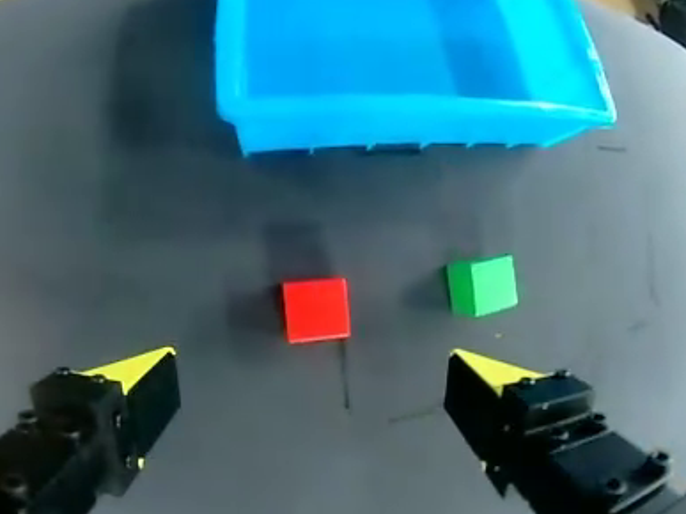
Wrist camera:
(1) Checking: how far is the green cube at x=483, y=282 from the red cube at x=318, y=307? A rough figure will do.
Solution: Somewhere around 4 inches.
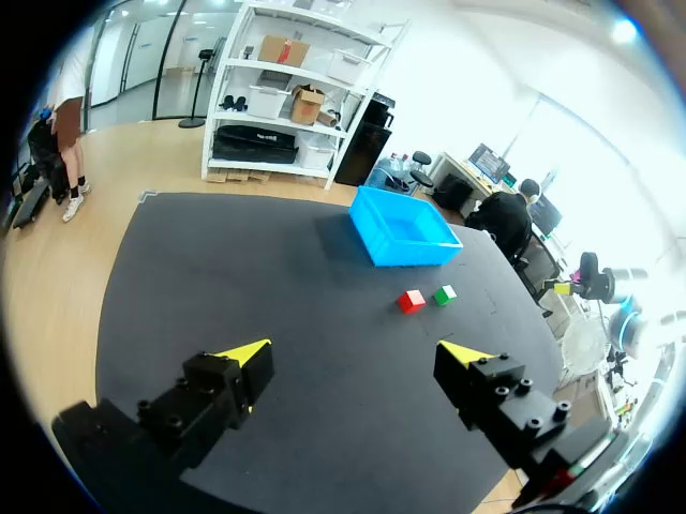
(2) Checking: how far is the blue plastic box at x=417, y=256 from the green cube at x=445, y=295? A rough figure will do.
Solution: Somewhere around 4 inches.
